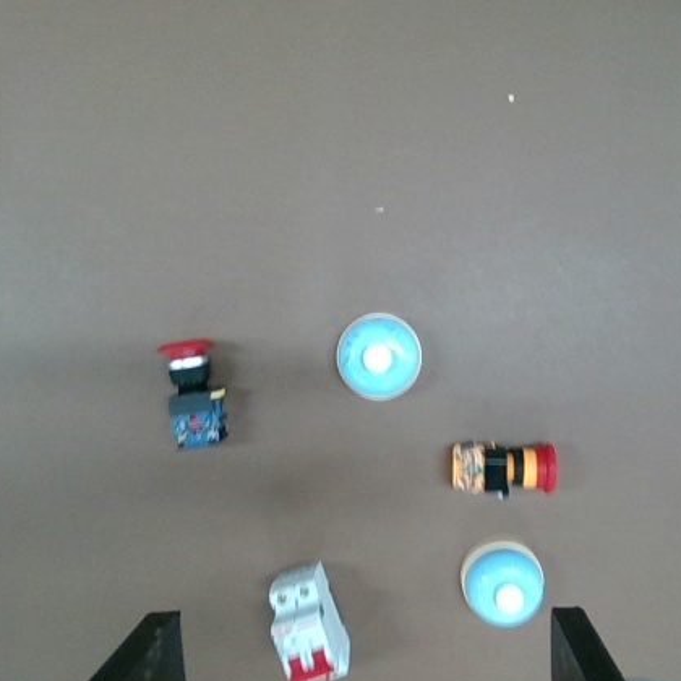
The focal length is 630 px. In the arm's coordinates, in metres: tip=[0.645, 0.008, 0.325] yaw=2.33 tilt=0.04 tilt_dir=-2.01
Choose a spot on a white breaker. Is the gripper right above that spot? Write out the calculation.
White breaker: pixel (308, 631)
Spot straight below the gripper: (396, 435)
Gap right in the image ≈ -0.061 m
Gap up in the image ≈ -0.127 m
Image right, in the arm's axes = (cos(yaw), sin(yaw)) = (cos(2.33), sin(2.33)) = (-0.688, 0.725)
Image up, in the arm's axes = (-sin(yaw), cos(yaw)) = (-0.725, -0.688)
Move = gap right × image right + gap up × image up = -0.061 × (-0.688, 0.725) + (-0.127) × (-0.725, -0.688) = (0.134, 0.043) m
New position = tip + move = (0.645, 0.008) + (0.134, 0.043) = (0.779, 0.051) m
Length of the move = √(0.134² + 0.043²) = 0.141 m
Lined up (within 0.02 m)? 0.141 ≥ 0.02, so no
